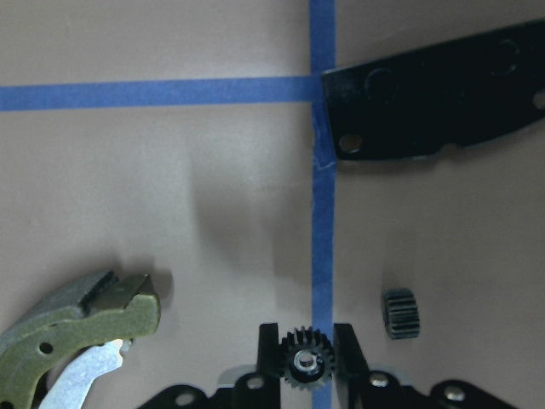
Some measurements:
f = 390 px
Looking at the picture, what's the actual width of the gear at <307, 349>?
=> 17 millimetres.
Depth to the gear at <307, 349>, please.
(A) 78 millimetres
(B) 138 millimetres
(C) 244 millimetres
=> (B) 138 millimetres
